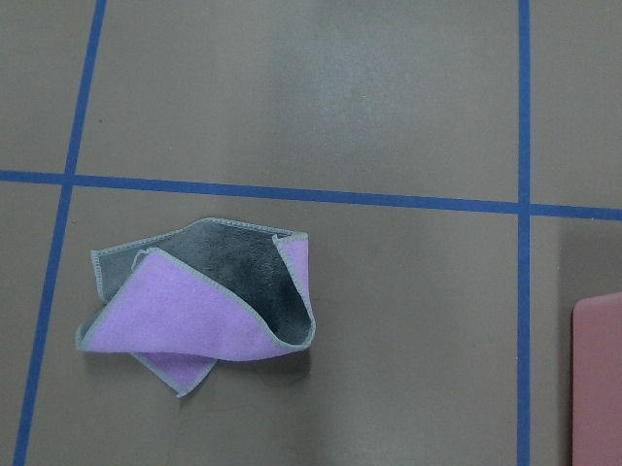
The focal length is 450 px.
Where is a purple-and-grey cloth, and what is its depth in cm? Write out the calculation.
Position in the image: (201, 293)
Opposite edges: (76, 341), (307, 273)
Size in the image = sqrt((307 - 76)^2 + (341 - 273)^2) = 241 px
Physical size ≈ 18.7 cm
Distance from the camera = focal length * physical size / size in the image = 450 * 18.7 / 241 = 34.9 cm
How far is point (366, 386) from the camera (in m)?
0.37
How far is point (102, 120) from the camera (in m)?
0.41
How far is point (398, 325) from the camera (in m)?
0.37
